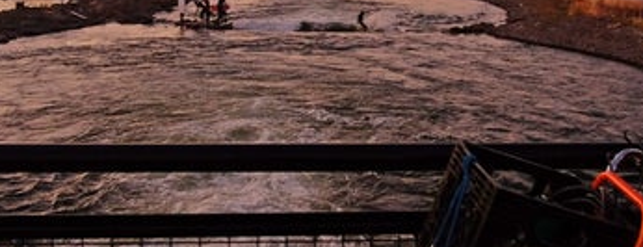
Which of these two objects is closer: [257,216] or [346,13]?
[257,216]

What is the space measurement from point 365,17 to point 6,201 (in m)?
32.1

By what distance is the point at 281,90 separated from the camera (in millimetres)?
23052

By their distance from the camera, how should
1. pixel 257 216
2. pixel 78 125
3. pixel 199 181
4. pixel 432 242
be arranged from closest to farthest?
1. pixel 432 242
2. pixel 257 216
3. pixel 199 181
4. pixel 78 125

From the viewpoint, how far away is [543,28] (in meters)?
38.6

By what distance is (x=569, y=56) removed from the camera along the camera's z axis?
31713 millimetres

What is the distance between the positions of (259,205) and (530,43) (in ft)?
79.0

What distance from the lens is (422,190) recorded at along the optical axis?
13.7 metres

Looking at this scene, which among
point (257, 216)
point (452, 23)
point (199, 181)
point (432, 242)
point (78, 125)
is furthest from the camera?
point (452, 23)

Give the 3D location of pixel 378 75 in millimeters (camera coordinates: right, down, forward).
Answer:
(1403, -1194, 26010)

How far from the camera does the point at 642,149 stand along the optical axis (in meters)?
2.86

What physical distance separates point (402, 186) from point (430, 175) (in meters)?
0.89

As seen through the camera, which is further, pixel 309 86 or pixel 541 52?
pixel 541 52

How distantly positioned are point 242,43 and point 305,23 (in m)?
7.65

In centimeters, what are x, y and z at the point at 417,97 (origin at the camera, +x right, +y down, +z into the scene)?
(205, -56, 2247)

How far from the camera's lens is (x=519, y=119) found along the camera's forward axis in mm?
20276

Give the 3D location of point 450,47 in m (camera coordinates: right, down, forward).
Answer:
(4.13, -2.43, 33.46)

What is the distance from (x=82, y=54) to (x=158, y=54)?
2126 mm

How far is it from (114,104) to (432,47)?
14.6 metres

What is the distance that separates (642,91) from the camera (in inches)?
964

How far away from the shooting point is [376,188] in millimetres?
13717

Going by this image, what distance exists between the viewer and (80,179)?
14.1 meters

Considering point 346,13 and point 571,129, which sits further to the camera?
point 346,13
